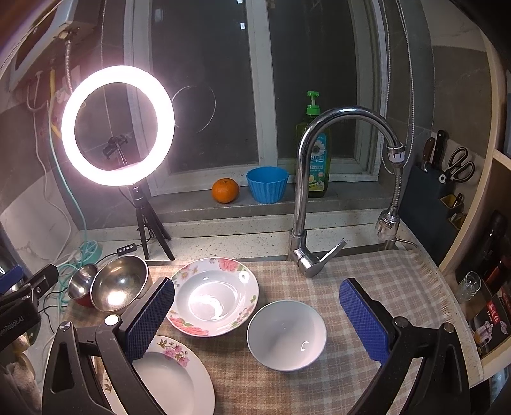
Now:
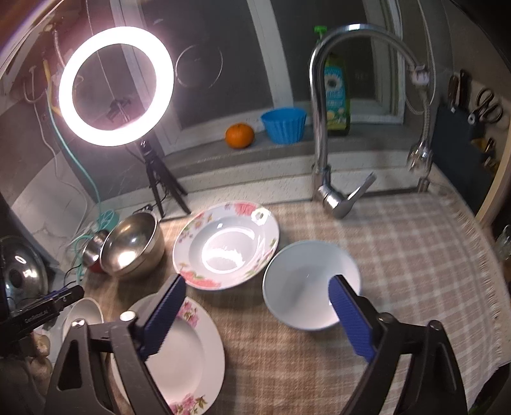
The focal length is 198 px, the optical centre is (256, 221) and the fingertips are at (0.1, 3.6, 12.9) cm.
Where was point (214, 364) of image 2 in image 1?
[205, 398]
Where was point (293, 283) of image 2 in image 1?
[271, 333]
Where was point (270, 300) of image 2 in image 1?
[253, 347]
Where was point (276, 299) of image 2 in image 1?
[257, 345]
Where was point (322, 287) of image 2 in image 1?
[293, 337]
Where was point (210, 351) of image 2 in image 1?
[200, 386]
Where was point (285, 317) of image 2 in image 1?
[264, 360]
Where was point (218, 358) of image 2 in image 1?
[208, 392]
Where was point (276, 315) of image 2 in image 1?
[257, 358]
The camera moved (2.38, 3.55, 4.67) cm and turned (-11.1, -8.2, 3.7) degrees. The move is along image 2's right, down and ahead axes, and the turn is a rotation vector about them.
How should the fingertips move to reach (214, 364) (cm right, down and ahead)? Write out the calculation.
In image 1: (205, 398)
Lens distortion: too large to triangulate
Depth by eye ≈ 18.7 cm
Right of the camera ≈ -5.1 cm
Down from the camera ≈ 17.2 cm
Offset = (right, down, depth) − fingertips = (-5.1, 17.2, 18.7) − (0.1, 3.6, 12.9) = (-5.2, 13.6, 5.8) cm
Is that point where the fingertips would close? no
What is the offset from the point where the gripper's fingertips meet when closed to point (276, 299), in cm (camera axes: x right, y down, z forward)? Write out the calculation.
In image 1: (257, 345)
Lens distortion: significant, but it mostly cancels in the depth
Without the rotation = (257, 345) rotated by (11.1, 8.2, -3.7) degrees = (290, 297)
Shift in x = 290 − 276 = 14 px
Pixels from centre = 290 − 256 = 34 px
Depth = (focal length × move right − pixels from centre × move ahead) / shift = (198 × 2.38 − 34 × 4.67) / 14 = (471.24 − 158.78) / 14 = 312.46 / 14 = 22.3 cm
Right of the camera ≈ 2.4 cm
Down from the camera ≈ 9.3 cm
Offset = (right, down, depth) − fingertips = (2.4, 9.3, 22.3) − (0.1, 3.6, 12.9) = (2.3, 5.7, 9.4) cm
Is that point where the fingertips would close? no
